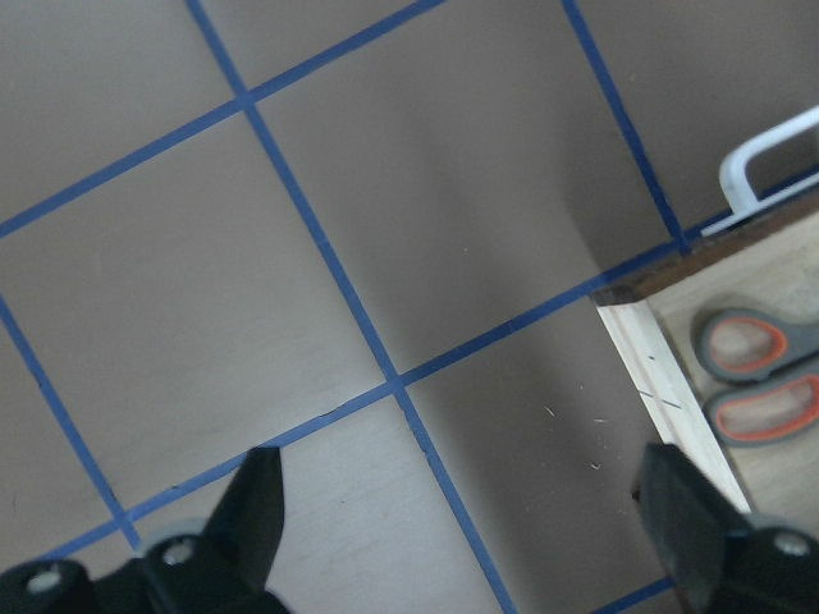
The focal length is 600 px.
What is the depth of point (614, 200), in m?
0.421
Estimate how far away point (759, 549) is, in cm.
9.7
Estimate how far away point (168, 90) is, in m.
0.416
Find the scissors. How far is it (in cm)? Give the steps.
Position in the image: (744, 346)
Edges: (756, 311), (756, 444)
Size in pixels = 444 - 311 = 133 px
Real size ≈ 7.0 cm
Depth = focal length * real size / size in pixels = 600 * 7.0 / 133 = 31.6 cm
